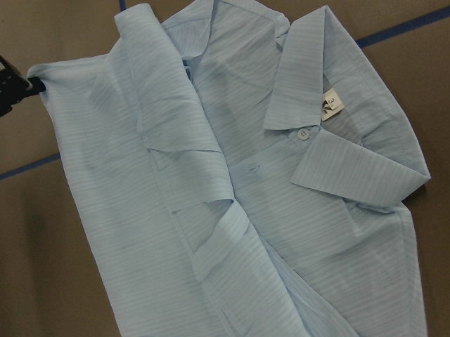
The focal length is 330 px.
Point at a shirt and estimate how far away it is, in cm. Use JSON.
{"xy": [241, 215], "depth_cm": 34.3}
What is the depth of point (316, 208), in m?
0.33
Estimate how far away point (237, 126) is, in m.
0.37
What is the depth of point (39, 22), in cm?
54.0
